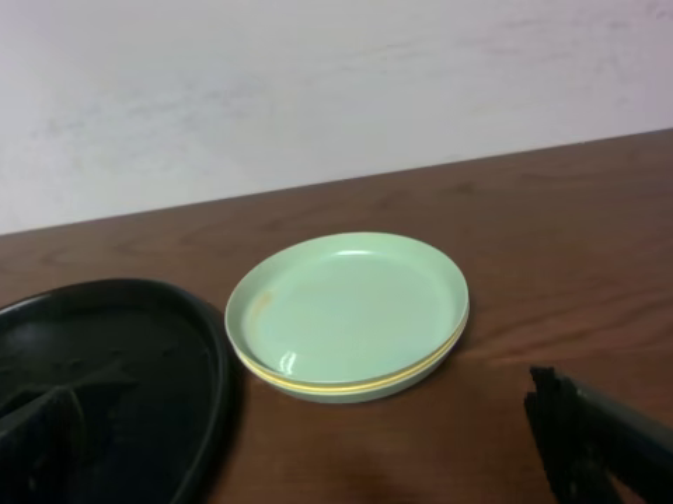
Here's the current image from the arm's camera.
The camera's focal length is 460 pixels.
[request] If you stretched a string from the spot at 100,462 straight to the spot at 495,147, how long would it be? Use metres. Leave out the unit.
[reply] 0.567
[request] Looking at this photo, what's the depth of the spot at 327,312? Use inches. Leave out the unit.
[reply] 14.7
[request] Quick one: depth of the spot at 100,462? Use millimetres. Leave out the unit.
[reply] 285
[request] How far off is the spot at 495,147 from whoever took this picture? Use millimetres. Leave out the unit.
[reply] 620
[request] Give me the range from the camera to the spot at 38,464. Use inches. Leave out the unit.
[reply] 3.1
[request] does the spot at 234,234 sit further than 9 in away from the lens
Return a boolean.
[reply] true
